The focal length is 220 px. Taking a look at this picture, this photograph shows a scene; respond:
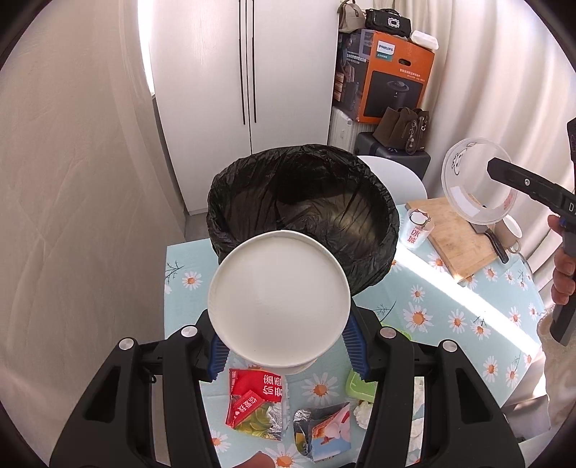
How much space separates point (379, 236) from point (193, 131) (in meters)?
1.166

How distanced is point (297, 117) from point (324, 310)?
1319 mm

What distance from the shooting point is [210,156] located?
122.1 centimetres

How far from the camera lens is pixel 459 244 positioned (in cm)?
43.5

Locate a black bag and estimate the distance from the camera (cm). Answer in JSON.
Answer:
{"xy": [302, 202], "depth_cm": 42.6}

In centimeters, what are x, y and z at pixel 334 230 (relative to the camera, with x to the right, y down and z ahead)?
(9.0, -0.7, 41.6)

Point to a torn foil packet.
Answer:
(322, 428)

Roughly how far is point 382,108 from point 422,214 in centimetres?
84.3

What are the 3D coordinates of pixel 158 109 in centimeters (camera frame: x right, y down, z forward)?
(-69.5, -67.1, 90.7)

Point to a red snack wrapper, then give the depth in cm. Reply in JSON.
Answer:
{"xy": [257, 400], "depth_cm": 24.3}

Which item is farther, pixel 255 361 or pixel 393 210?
pixel 393 210

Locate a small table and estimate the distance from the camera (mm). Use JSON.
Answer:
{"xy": [173, 266], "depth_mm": 400}

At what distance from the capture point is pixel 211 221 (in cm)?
22.2

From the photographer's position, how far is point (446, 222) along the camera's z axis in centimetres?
48.4

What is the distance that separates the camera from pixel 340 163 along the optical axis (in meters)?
0.334

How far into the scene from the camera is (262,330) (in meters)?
0.074

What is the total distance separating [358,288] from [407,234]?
0.271 metres

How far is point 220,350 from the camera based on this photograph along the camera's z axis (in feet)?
0.249

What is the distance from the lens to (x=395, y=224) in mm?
230

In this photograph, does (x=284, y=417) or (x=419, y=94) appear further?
(x=419, y=94)

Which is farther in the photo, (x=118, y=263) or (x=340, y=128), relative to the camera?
(x=340, y=128)

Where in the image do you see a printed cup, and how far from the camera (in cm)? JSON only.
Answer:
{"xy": [416, 230], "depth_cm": 39.9}

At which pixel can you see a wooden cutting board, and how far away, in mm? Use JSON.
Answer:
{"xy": [454, 234], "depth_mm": 457}
